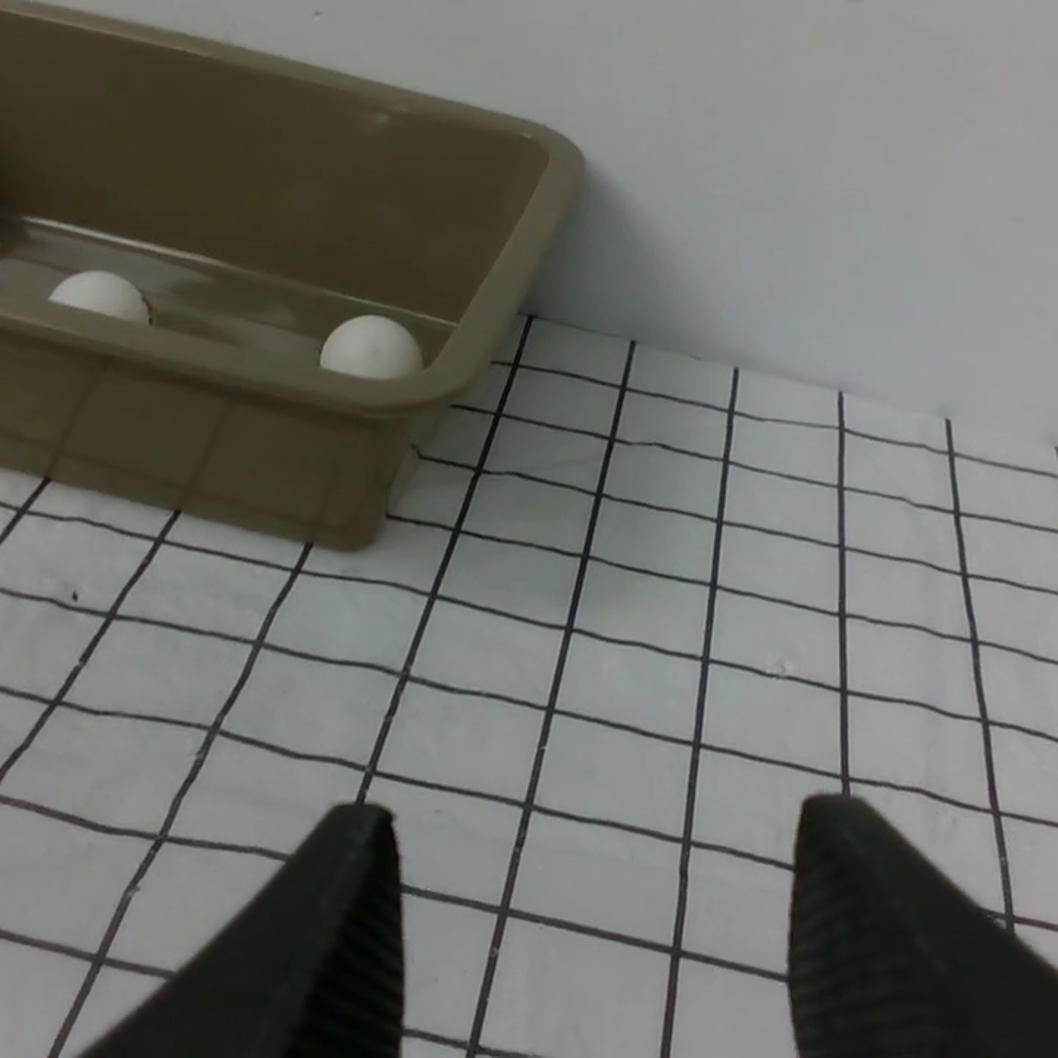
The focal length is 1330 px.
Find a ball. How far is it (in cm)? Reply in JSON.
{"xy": [369, 350], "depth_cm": 50.3}
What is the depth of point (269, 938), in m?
0.091
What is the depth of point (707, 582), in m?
0.484
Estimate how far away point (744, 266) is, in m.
0.575
